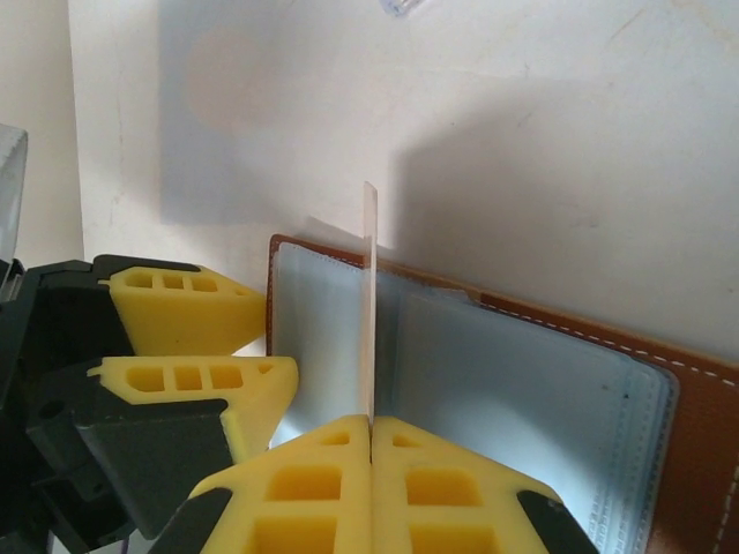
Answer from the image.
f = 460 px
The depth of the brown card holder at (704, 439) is 79 mm.
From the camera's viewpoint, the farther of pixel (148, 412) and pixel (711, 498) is pixel (148, 412).
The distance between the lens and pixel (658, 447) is 84 mm.
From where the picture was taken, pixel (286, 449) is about 75 mm away.
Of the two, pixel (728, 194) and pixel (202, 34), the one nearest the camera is pixel (728, 194).
